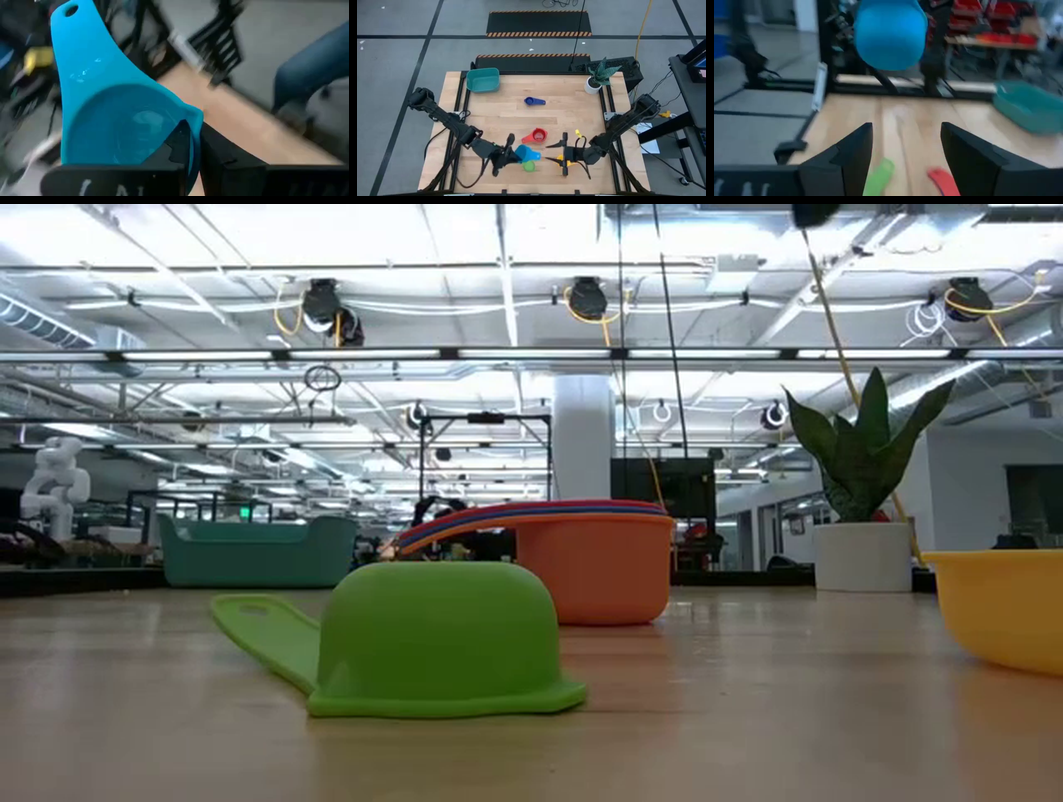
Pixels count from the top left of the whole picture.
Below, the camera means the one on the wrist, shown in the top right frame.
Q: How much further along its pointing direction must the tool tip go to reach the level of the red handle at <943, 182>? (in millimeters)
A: About 146 mm
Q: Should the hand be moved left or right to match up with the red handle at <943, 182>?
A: Right
